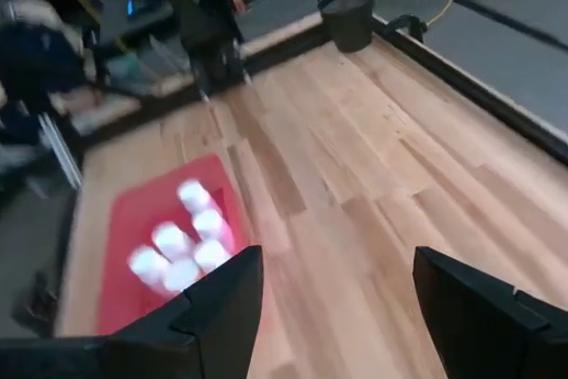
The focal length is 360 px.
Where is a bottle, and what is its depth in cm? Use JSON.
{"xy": [212, 254], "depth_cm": 42.8}
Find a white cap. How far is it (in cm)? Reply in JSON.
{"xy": [148, 264], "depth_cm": 44.6}
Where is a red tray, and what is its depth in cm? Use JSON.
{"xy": [148, 207], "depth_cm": 59.4}
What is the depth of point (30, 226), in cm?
70.8
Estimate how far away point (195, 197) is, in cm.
49.8
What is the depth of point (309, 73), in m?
0.778
